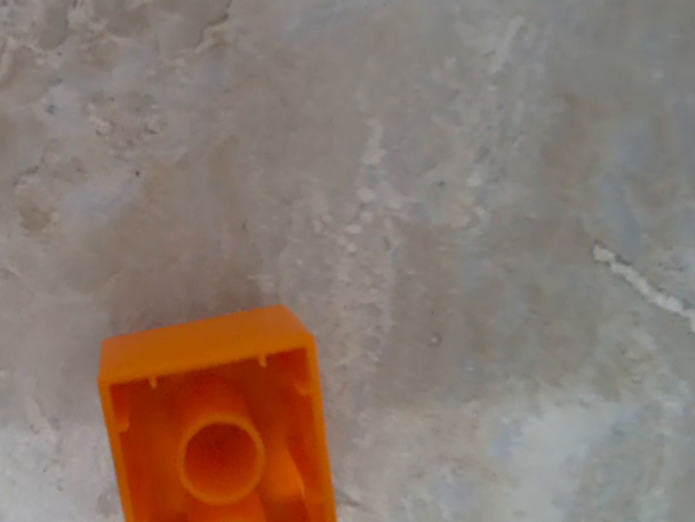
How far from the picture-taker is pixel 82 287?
0.373ft

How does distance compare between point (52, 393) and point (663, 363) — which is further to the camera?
point (663, 363)

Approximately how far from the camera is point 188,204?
11.8 cm

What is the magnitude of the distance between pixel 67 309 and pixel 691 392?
123 millimetres

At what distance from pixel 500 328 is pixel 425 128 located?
0.04m

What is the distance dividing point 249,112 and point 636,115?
0.07m

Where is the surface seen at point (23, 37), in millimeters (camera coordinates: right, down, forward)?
(-56, -37, 104)

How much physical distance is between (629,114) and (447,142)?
0.03 metres

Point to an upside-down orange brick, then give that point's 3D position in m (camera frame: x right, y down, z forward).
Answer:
(223, 498), at (-0.020, 0.034, 0.102)

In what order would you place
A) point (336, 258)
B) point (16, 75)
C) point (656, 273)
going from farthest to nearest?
1. point (656, 273)
2. point (336, 258)
3. point (16, 75)

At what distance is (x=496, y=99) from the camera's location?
13.4 centimetres

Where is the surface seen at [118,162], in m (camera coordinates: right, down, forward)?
(-0.041, -0.016, 0.112)

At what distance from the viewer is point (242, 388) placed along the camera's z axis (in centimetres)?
10.5

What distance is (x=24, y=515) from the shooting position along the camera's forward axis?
0.382 feet

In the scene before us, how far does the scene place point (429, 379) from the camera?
0.14 meters

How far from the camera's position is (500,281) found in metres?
0.14

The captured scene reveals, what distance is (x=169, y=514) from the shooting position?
10.4 centimetres
